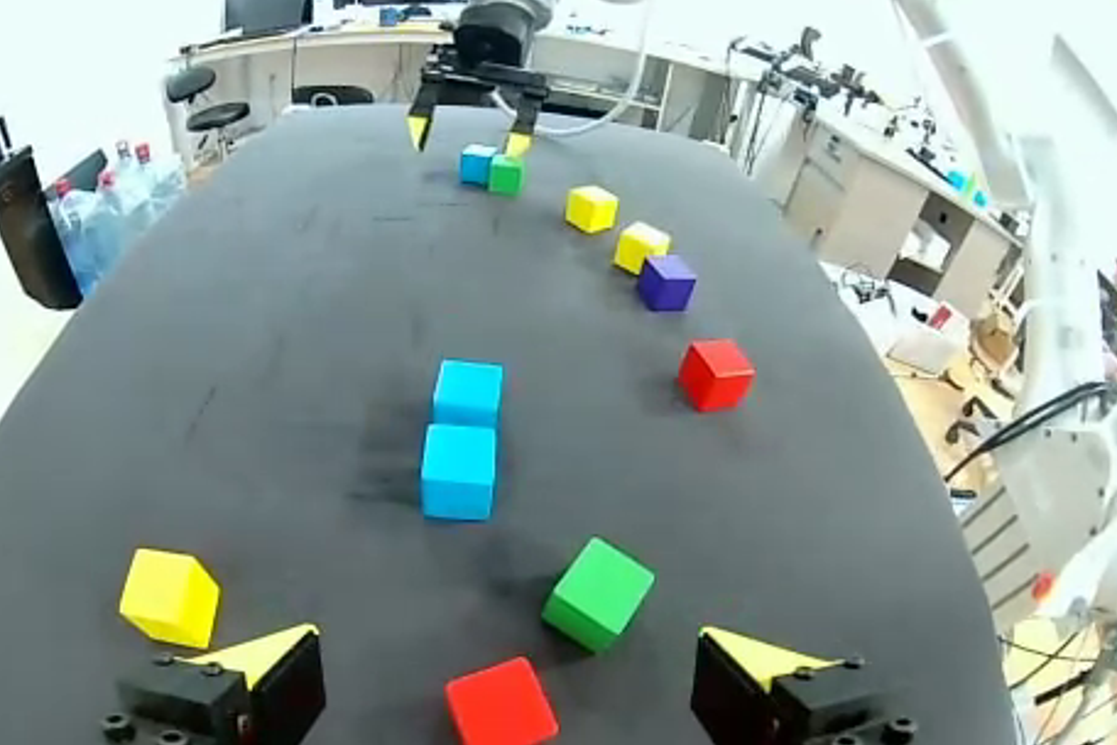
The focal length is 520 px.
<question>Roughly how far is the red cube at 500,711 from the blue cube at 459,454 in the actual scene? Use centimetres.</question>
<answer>roughly 10.6 centimetres</answer>
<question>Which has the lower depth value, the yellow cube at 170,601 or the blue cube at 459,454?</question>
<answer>Should be the yellow cube.</answer>
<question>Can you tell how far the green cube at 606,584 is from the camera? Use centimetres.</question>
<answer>It's 18.6 centimetres away.</answer>
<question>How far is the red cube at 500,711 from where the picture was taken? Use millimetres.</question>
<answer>It's about 153 millimetres away.</answer>
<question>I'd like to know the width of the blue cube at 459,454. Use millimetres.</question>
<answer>Around 29 millimetres, I'd say.</answer>
